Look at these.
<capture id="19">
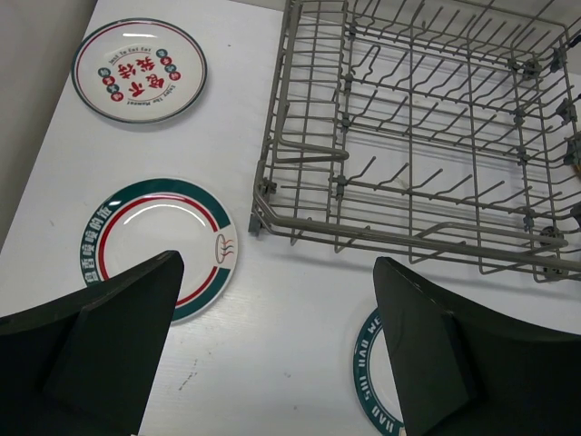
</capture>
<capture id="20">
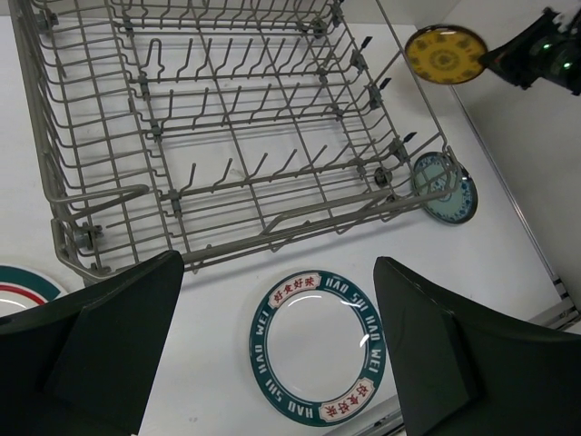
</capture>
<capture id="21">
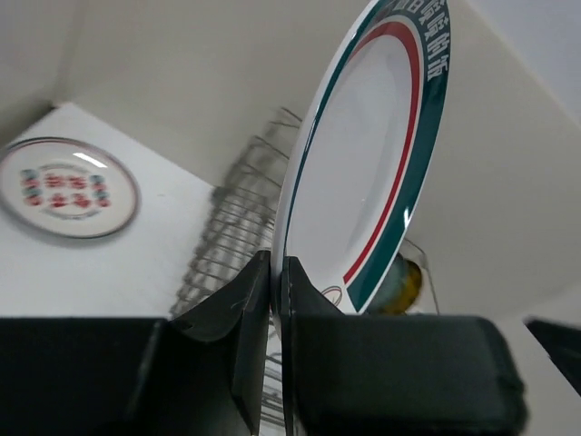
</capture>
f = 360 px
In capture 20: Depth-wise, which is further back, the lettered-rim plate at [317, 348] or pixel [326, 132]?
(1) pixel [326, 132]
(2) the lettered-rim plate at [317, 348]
(1) pixel [326, 132]
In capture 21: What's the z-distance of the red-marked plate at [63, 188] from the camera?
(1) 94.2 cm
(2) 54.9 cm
(2) 54.9 cm
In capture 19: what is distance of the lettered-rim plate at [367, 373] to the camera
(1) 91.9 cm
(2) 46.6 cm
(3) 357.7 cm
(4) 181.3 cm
(2) 46.6 cm
